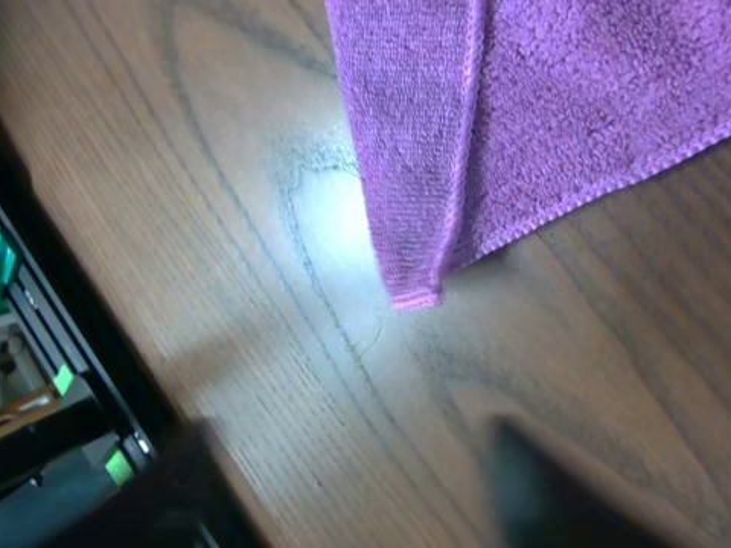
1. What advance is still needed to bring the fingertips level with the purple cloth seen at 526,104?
About 7.6 cm.
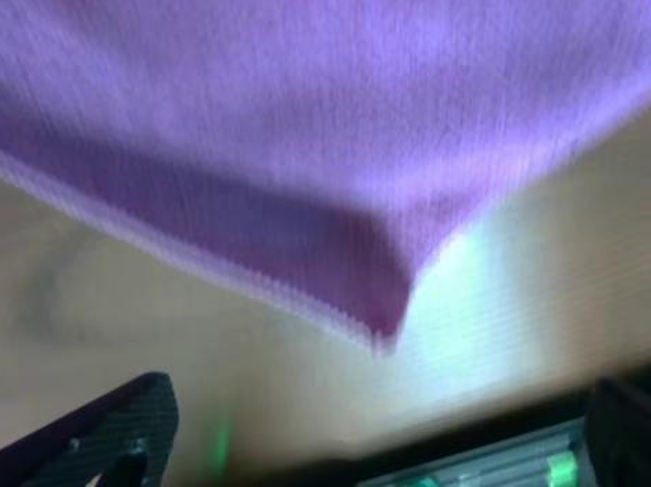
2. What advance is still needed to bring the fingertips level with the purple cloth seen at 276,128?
About 7.7 cm.
